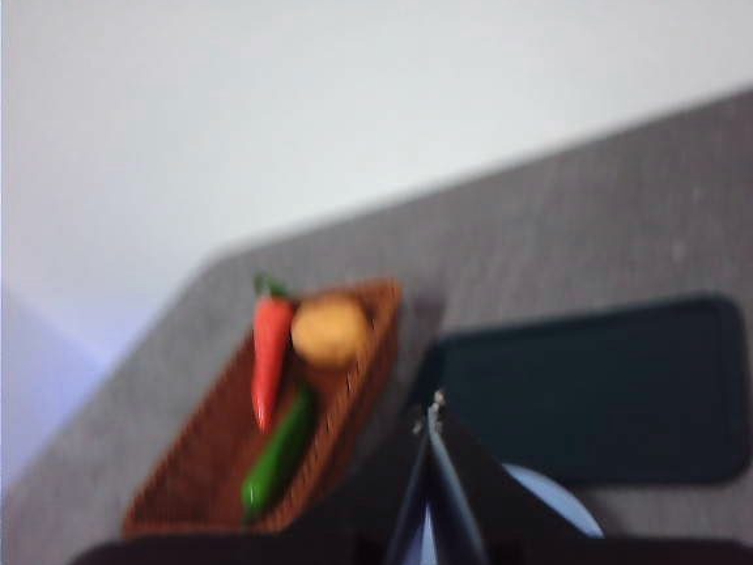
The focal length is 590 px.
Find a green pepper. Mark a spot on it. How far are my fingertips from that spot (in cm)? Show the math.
Where the fingertips would meet: pixel (428, 420), depth ≈ 13.4 cm
Green pepper: pixel (268, 478), depth ≈ 49.4 cm
Forward = object depth − fingertip depth = 49.4 − 13.4 = 36.0 cm
Right of the fingertips ≈ -13.4 cm
Down from the fingertips ≈ 11.7 cm
Distance = √(forward² + right² + down²) = √(36.0² + (-13.4)² + 11.7²) = 40.2 cm
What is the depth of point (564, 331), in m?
0.505
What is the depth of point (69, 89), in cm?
89.3
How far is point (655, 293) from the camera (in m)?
0.489
